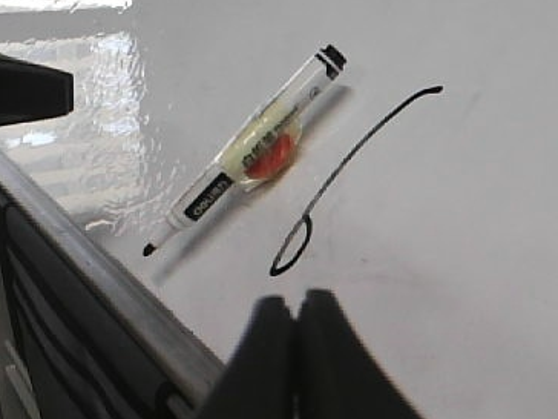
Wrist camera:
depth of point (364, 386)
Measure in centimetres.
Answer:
8.6 centimetres
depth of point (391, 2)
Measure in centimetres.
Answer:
38.6 centimetres
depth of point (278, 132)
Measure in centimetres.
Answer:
36.5 centimetres
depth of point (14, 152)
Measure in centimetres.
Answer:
60.2 centimetres
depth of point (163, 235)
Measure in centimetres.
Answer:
40.4 centimetres
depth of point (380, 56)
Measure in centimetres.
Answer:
37.0 centimetres
